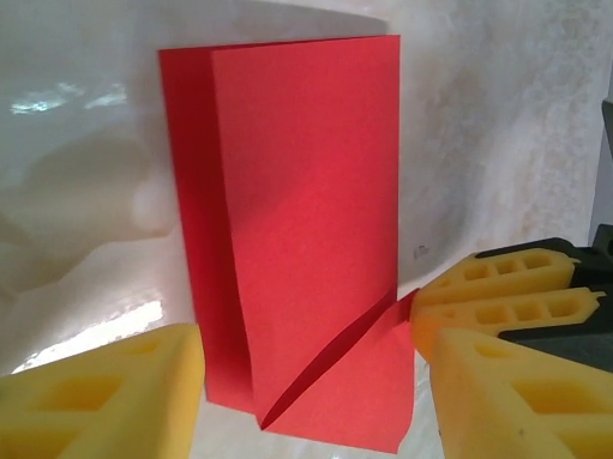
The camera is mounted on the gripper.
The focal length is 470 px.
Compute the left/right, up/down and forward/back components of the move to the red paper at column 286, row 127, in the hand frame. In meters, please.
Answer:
0.008 m to the left, 0.032 m up, 0.039 m forward
